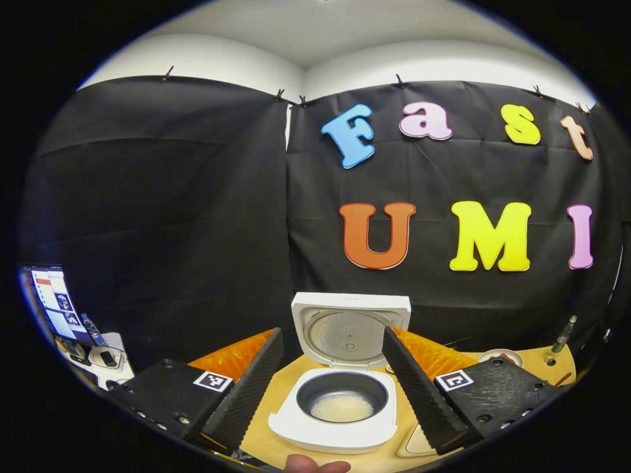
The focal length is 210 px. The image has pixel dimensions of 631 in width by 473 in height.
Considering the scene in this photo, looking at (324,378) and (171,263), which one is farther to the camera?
(171,263)

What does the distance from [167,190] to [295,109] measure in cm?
81.4

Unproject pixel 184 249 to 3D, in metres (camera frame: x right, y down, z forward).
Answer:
(-0.473, 0.053, 0.646)

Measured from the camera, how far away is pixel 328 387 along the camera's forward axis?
375 millimetres

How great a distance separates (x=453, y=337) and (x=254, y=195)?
1.041 m

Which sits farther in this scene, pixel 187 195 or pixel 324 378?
pixel 187 195

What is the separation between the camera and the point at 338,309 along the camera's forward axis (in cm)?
35.0

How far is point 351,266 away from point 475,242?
1.662 ft

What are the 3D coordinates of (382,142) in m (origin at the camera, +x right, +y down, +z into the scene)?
(0.267, -0.450, 0.762)

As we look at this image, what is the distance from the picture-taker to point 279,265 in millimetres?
922

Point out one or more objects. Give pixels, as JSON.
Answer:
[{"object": "white rice cooker", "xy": [332, 430]}]

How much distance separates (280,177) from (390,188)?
19.49 inches

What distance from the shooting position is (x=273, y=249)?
90.4 cm

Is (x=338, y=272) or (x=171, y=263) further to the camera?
(x=338, y=272)

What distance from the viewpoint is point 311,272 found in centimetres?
94.8

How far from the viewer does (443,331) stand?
61.9cm

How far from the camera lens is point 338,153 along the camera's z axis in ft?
2.845

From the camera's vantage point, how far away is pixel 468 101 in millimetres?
512
